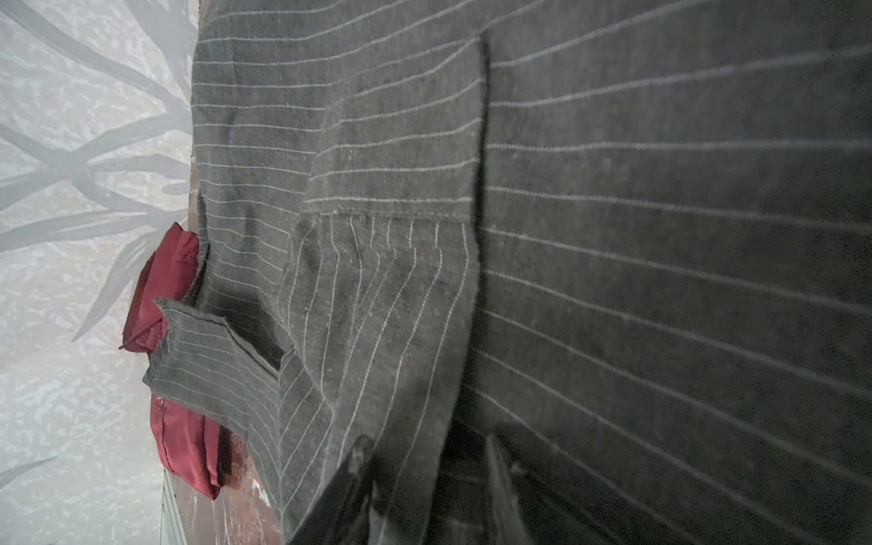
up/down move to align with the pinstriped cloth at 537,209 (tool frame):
6.5 centimeters up
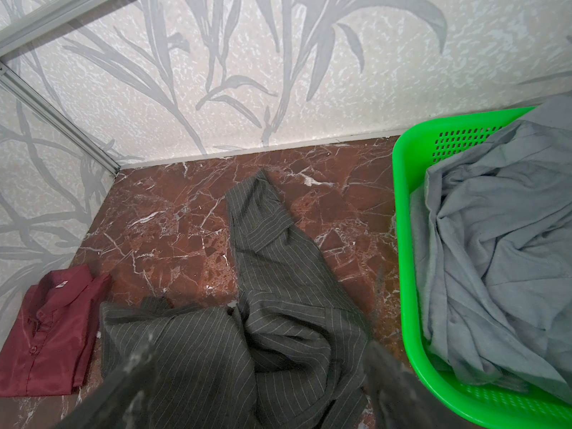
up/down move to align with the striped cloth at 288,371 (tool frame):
26.6 centimeters down
